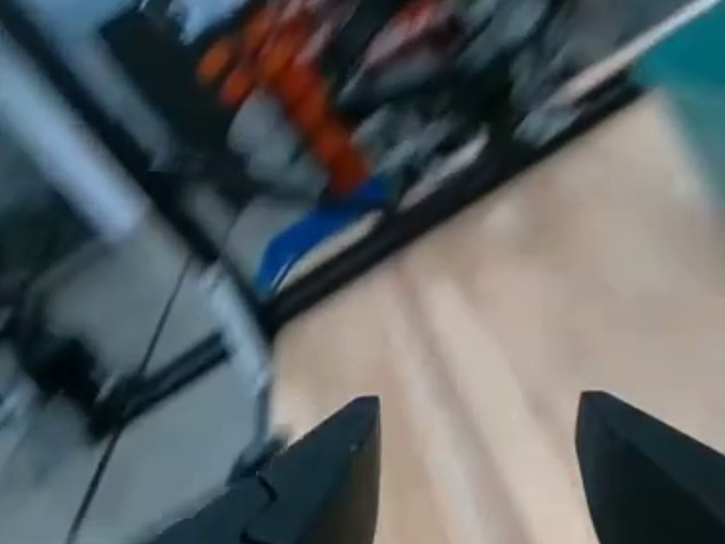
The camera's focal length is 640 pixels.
1. Compute the norm of the vector from the spot at 361,424 to the spot at 670,377. I need it in inches.
13.7 inches
2. how far away is the spot at 310,440 from the camera in this shot
I need it in inches.
3.3 inches
3. The spot at 211,527: less than 1 inch from camera? Yes or no?
no
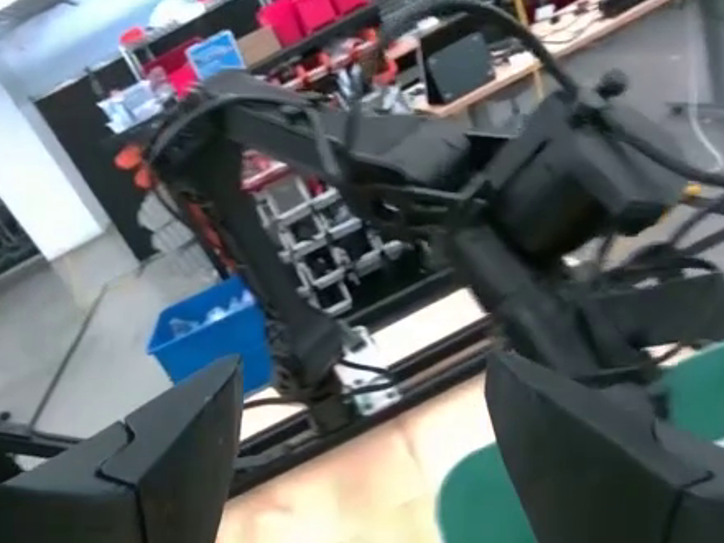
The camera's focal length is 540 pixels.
4. Compute the norm of the vector from the spot at 576,135 to the spot at 682,81. I need it in inches.
141.9 inches
5. how far away is the spot at 471,502 from the camera in this shot
I need it in inches.
15.5 inches
6. The spot at 300,28: less than 50 inches from camera? Yes or no?
no
